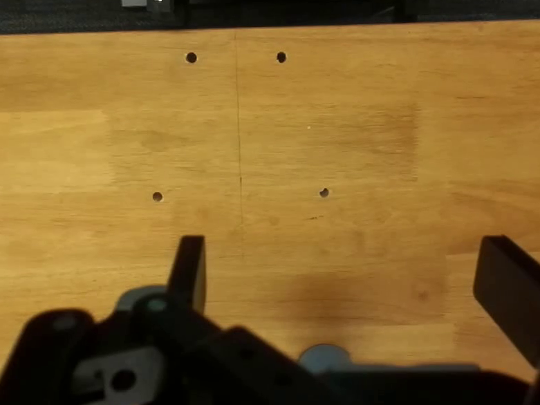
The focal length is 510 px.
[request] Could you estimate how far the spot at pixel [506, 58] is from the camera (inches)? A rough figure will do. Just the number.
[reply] 18
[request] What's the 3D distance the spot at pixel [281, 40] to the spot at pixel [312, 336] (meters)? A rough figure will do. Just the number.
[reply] 0.29
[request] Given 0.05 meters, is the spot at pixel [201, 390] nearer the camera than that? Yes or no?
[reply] No.
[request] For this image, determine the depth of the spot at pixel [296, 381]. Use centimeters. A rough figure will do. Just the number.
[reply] 8
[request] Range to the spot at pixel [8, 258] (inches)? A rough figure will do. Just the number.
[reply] 20
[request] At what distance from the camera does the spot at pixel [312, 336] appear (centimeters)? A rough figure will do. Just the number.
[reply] 53
